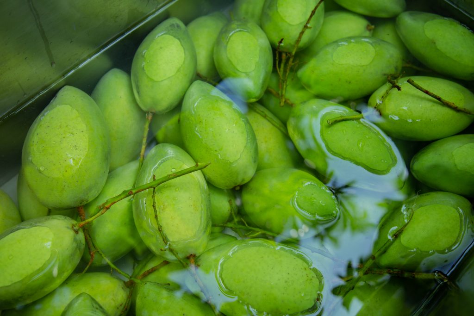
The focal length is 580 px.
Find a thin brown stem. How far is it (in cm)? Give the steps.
Location: (137, 190)
Edge pixels: (73, 226), (208, 163)
Size in pixels = √((208 - 73)² + (226 - 163)²) = 149 px
Real size ≈ 12.5 cm
Depth = focal length · real size / size in pixels = 580 · 12.5 / 149 = 48.7 cm
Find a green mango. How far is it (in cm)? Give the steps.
Location: (66, 151)
Edge pixels: (59, 208), (76, 88)
Size in pixels = √((76 - 59)² + (208 - 88)²) = 121 px
Real size ≈ 10.5 cm
Depth = focal length · real size / size in pixels = 580 · 10.5 / 121 = 50.3 cm
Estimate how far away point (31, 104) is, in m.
0.586
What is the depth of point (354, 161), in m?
0.530
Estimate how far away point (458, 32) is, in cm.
58.2
